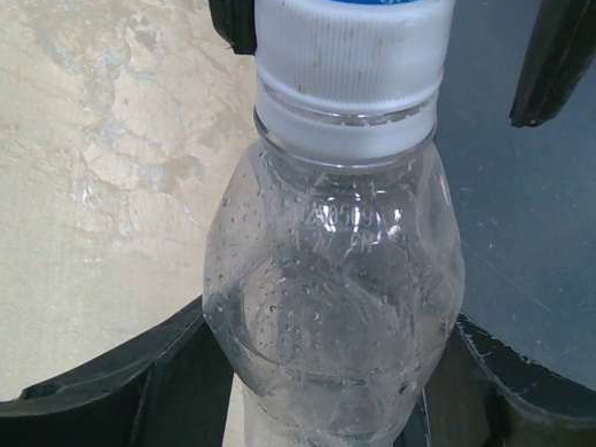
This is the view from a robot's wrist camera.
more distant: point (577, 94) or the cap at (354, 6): Point (577, 94)
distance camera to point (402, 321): 3.8 in
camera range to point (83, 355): 12.4 in
